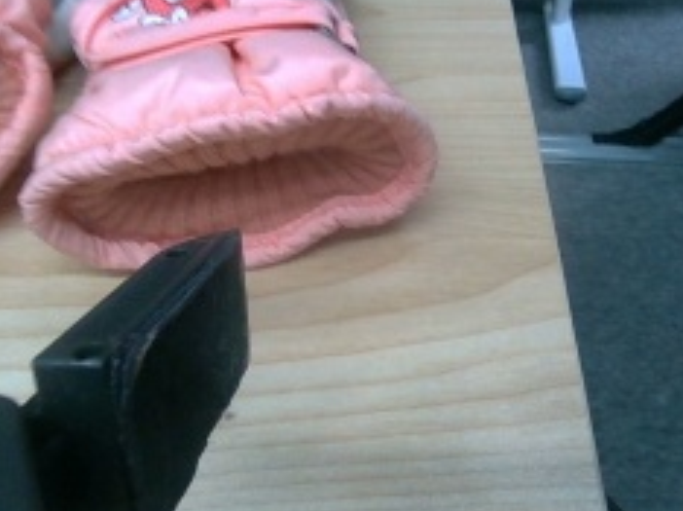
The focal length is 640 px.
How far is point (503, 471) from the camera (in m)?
0.131
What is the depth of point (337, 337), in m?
0.157
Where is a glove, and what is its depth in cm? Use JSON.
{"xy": [234, 129], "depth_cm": 14.2}
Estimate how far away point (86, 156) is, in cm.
14.1
